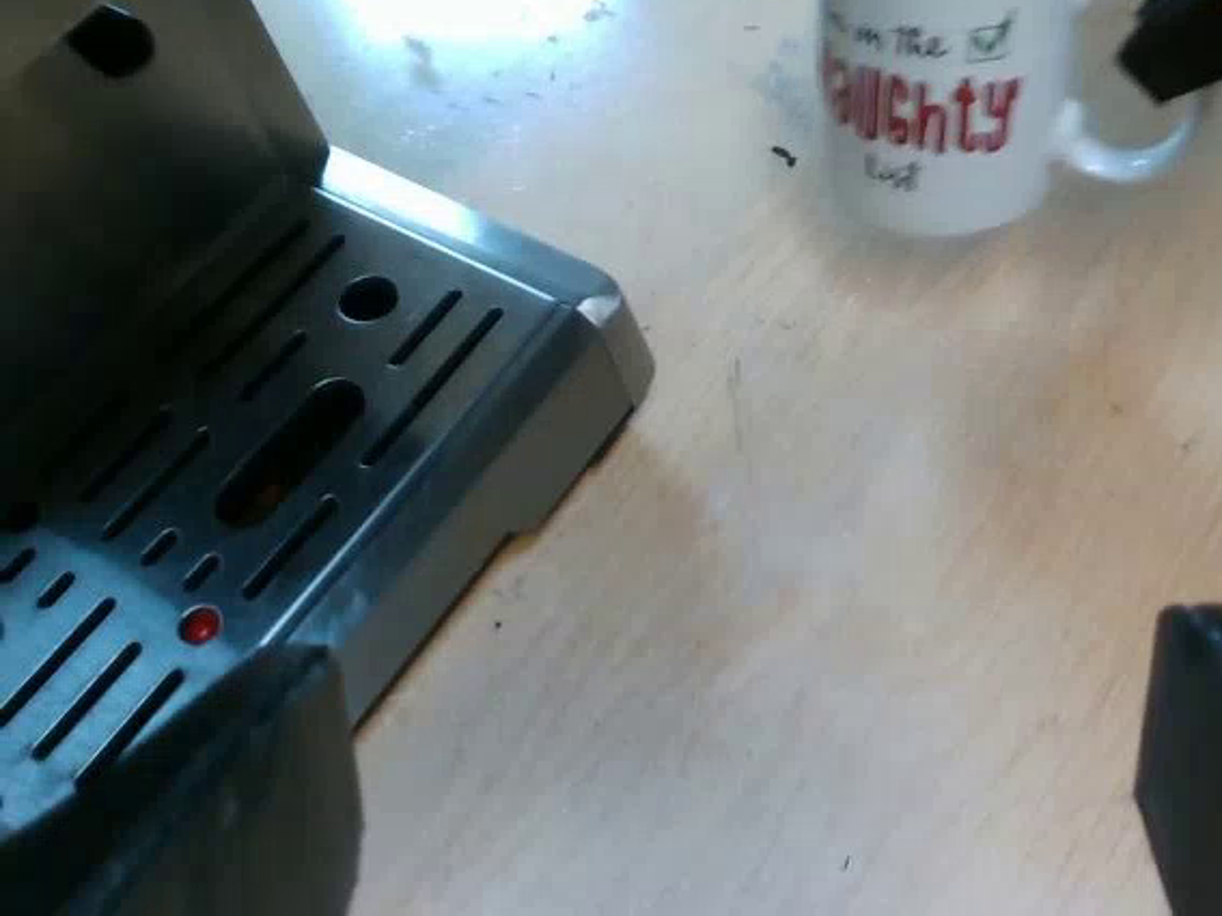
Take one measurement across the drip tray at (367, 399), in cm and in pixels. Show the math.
Physical span ~ 13.2 cm
Edge pixels: (97, 361), (409, 652)
Span in the image = sqrt((409 - 97)**2 + (652 - 361)**2) = 427 px
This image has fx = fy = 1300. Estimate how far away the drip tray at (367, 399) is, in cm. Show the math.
Depth = focal length * physical span / span in the image = 1300 * 13.2 / 427 = 40.2 cm
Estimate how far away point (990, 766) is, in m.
0.377
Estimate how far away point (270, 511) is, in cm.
37.4
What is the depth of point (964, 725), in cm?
38.4
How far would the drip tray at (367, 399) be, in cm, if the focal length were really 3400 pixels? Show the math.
Depth = focal length * physical span / span in the image = 3400 * 13.2 / 427 = 105.1 cm
